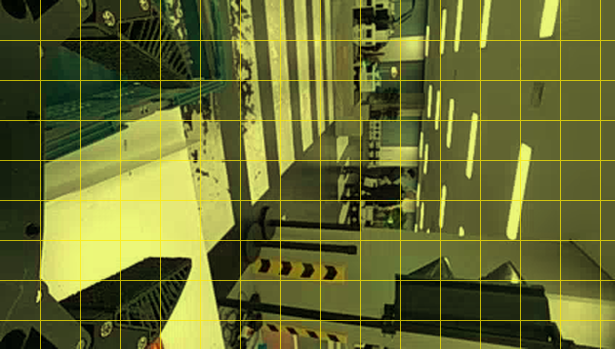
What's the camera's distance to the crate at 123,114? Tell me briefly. Around 0.26m.
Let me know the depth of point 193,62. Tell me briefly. About 0.39m.
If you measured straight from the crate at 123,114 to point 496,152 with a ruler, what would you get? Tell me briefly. Somewhere around 5.24m.
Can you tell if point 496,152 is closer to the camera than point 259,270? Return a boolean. False
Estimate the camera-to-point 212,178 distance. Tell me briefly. The camera is 2.04m from point 212,178.
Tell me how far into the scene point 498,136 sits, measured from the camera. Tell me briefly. Maybe 4.57m.
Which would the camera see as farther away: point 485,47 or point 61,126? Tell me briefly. Looks like point 485,47.
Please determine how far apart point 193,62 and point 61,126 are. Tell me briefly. Roughly 0.19m.
